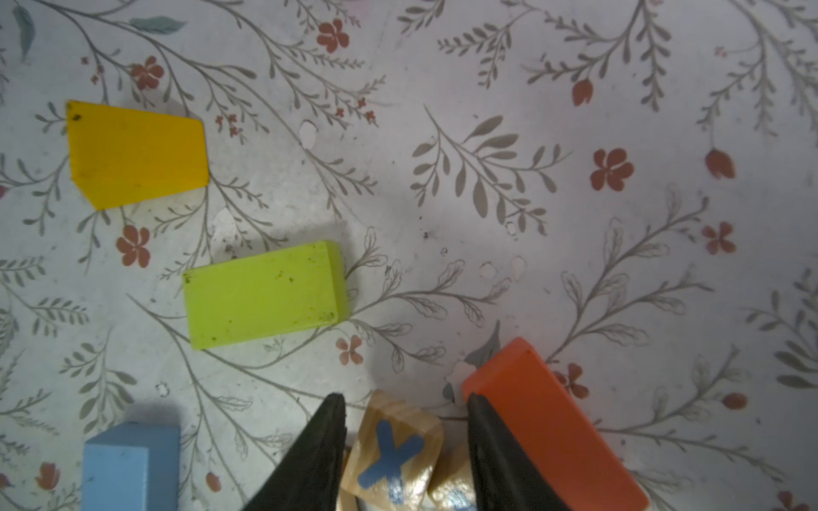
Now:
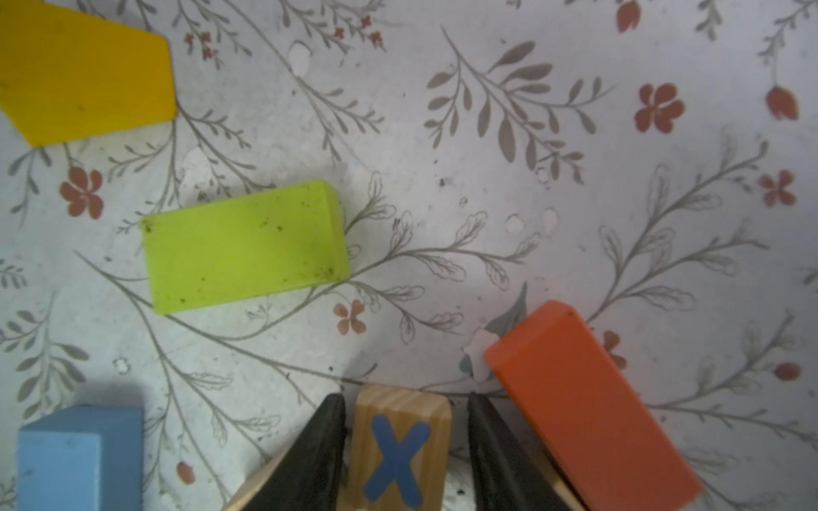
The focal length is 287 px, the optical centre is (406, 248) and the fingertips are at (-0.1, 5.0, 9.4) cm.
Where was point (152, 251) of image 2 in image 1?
[190, 297]
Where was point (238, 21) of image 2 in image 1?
[258, 105]
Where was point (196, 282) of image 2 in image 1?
[224, 323]
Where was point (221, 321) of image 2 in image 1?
[243, 352]
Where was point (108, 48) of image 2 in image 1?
[158, 136]
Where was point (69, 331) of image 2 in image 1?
[121, 360]
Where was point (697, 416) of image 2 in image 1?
[654, 440]
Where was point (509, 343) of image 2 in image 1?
[483, 373]
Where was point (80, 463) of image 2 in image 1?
[132, 472]
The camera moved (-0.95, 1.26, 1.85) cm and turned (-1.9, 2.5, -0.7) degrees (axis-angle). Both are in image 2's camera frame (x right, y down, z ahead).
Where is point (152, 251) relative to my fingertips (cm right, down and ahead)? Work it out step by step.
Match in image 1: (190, 297)
Lens distortion: small, but non-square pixels can throw off triangulation
Depth ~ 8.9 cm
Right of the camera = (x - centre x) * depth / focal length = (152 - 406) * 8.9 / 287 = -7.9 cm
Down from the camera = (y - centre y) * depth / focal length = (251 - 248) * 8.9 / 287 = 0.1 cm
Offset = (right, down, depth) - fingertips = (-7.9, 0.1, 8.9) - (-0.1, 5.0, 9.4) = (-7.8, -4.9, -0.5) cm
If I closed now, would that point be between the fingertips? no
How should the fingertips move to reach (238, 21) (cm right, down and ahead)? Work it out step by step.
Match in image 1: (258, 105)
Lens distortion: small
Corrected for the turn = (258, 105) rotated by (1.9, -2.5, 0.7) degrees = (241, 87)
Parallax in y = 87 - 21 = 66 px
Pixels from centre = 87 - 248 = -161 px
Depth = (focal length * move down - pixels from centre * move ahead) / parallax = (287 * 1.26 - (-161) * 1.85) / 66 = (361.62 - (-297.85)) / 66 = 659.47 / 66 = 10.0 cm
Right of the camera ~ -5.9 cm
Down from the camera ~ -7.5 cm
Offset = (right, down, depth) - fingertips = (-5.9, -7.5, 10.0) - (-0.1, 5.0, 9.4) = (-5.8, -12.5, 0.6) cm
If I closed now, would that point be between the fingertips? no
